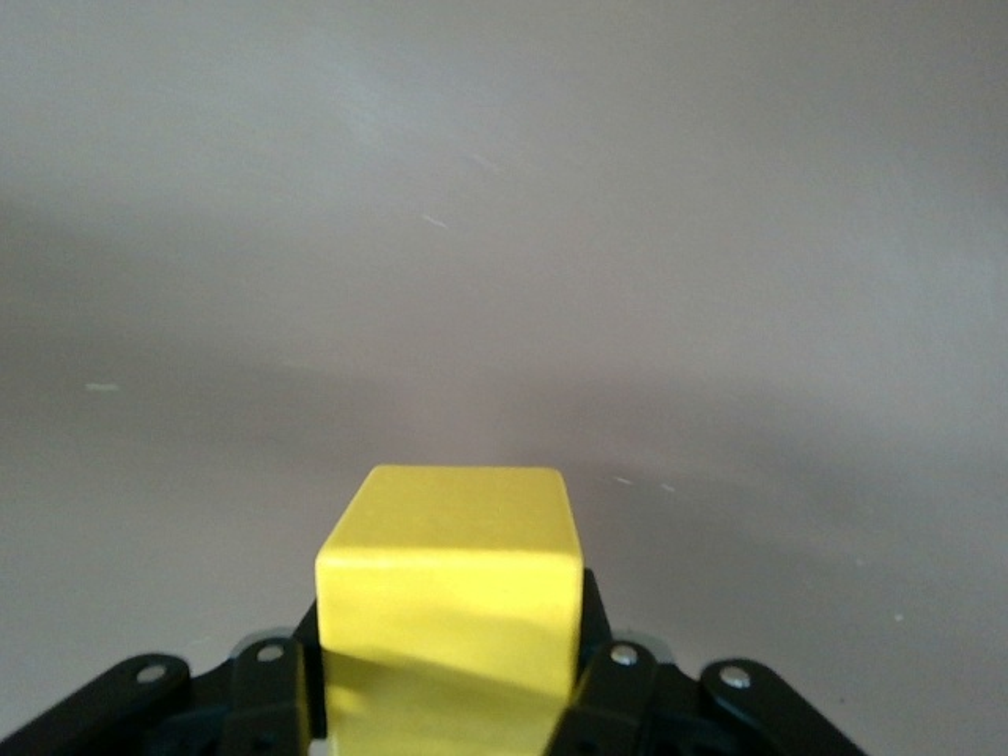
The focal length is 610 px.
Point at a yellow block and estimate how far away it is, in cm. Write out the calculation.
Position in the image: (449, 567)
Opposite edges: (318, 611), (580, 611)
Apparent size = 580 - 318 = 262 px
Real size ~ 4.9 cm
Depth = focal length * real size / apparent size = 610 * 4.9 / 262 = 11.4 cm
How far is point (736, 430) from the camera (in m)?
0.281
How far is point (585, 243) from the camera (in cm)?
26.9
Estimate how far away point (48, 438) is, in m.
0.313
